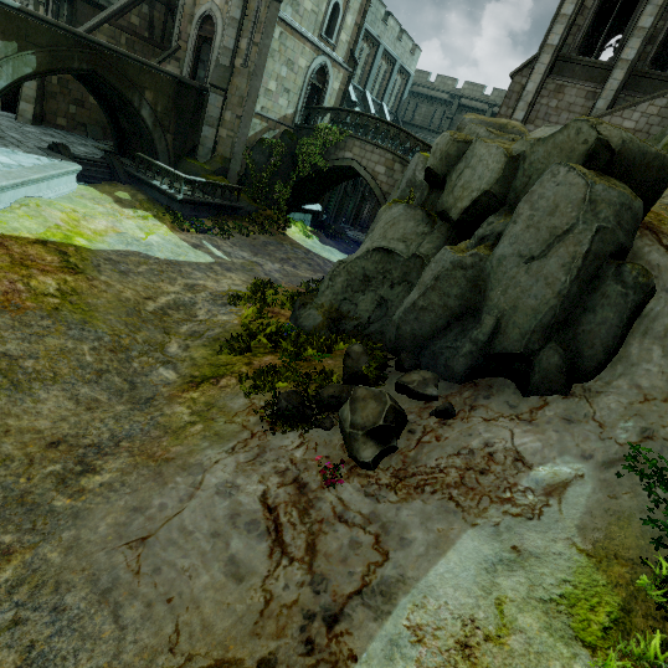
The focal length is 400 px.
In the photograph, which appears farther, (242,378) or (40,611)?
(242,378)

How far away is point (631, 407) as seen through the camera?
5916 mm

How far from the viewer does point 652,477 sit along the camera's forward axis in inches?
199

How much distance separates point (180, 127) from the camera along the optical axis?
2040cm

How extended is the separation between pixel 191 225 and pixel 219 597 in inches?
645

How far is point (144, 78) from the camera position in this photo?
18071 mm

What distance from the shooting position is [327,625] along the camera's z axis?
14.4 ft

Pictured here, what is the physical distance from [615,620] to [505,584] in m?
1.05

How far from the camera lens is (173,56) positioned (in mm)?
22056

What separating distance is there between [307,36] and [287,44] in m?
1.44

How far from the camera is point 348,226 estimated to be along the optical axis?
1442 inches

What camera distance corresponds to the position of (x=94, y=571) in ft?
16.1

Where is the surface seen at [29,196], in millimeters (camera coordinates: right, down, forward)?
(-10400, -4737, 13630)

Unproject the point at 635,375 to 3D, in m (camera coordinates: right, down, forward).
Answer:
(4.82, 0.65, 6.27)

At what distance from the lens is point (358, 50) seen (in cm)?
2793

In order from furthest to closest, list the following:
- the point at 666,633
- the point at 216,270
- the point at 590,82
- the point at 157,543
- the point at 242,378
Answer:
the point at 590,82 > the point at 216,270 > the point at 242,378 > the point at 157,543 > the point at 666,633

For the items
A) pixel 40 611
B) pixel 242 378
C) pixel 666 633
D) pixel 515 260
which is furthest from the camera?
pixel 242 378

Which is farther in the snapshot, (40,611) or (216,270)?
(216,270)

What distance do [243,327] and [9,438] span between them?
15.2ft

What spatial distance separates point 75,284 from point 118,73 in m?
12.6

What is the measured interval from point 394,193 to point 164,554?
17.6 metres

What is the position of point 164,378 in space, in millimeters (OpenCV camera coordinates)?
(-3732, 938, 8966)

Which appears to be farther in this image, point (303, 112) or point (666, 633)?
point (303, 112)
